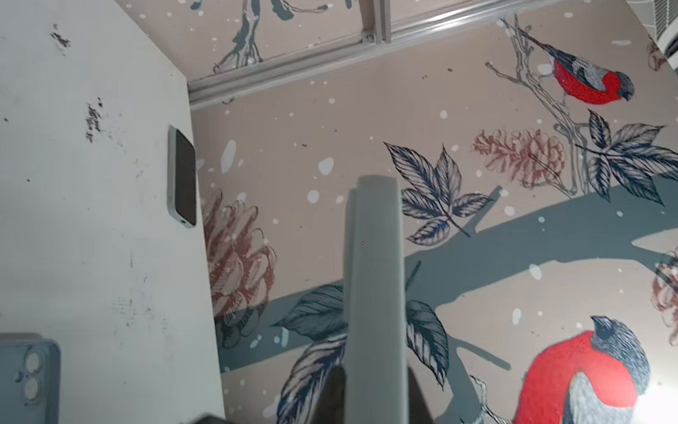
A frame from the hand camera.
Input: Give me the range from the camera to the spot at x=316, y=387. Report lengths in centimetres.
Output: The camera is separated from the spot at x=316, y=387 by 75.0 centimetres.
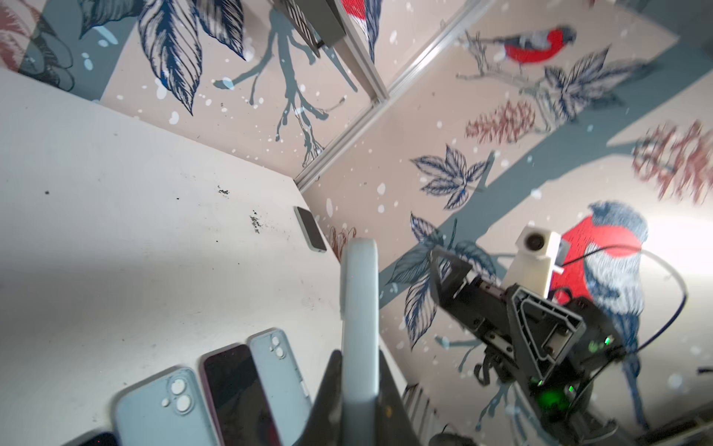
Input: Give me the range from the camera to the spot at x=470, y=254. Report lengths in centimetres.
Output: The camera is separated from the spot at x=470, y=254 by 68.5 centimetres.
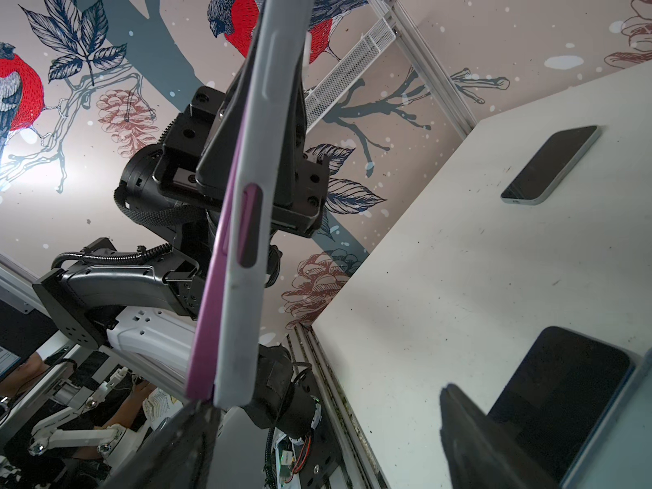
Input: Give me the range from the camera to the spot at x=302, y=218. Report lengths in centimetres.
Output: The camera is separated from the spot at x=302, y=218 by 16.8 centimetres.
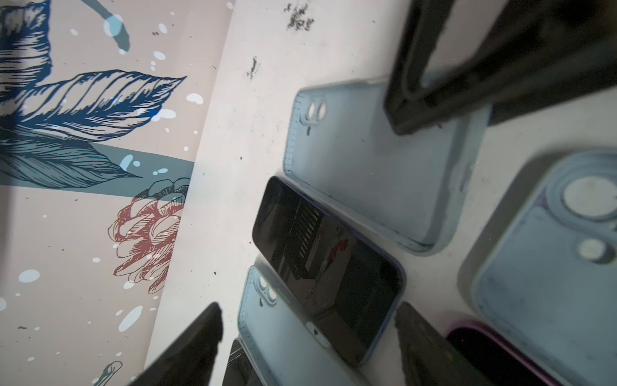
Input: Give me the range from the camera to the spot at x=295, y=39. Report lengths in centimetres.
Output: The camera is separated from the spot at x=295, y=39 by 23.1 centimetres.
